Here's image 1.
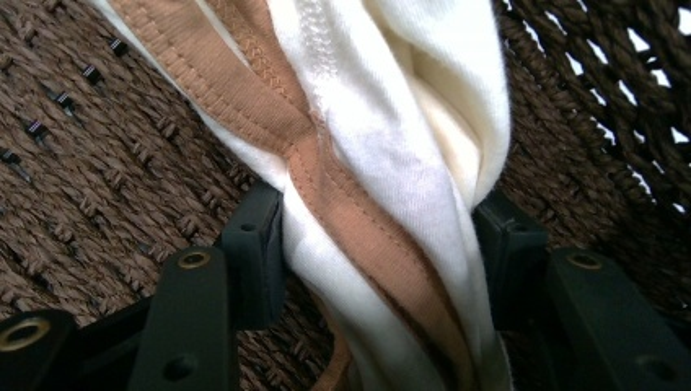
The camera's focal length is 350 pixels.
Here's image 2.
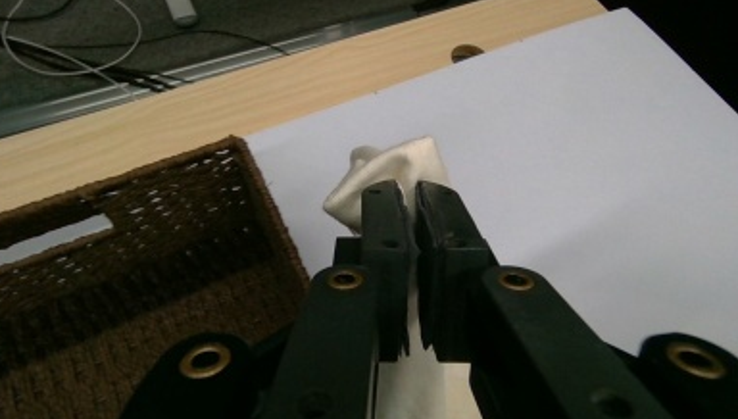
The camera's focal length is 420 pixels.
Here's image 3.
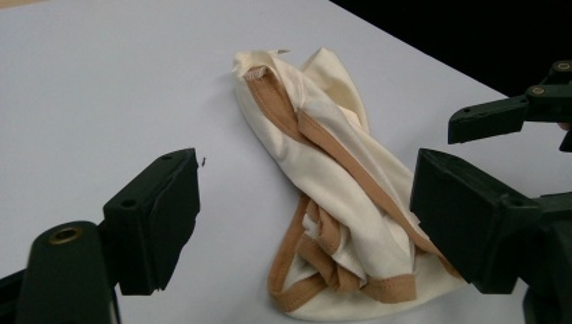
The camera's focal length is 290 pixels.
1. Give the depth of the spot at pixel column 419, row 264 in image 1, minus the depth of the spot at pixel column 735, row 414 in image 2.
2.9 cm.
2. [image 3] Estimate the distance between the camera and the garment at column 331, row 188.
17.1 cm.
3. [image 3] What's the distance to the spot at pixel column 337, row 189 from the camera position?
16.8 cm.
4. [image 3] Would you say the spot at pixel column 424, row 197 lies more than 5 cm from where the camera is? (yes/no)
Yes.
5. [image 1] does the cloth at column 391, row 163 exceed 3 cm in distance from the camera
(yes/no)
Yes.
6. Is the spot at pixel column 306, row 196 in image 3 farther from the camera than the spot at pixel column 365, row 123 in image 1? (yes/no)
Yes.
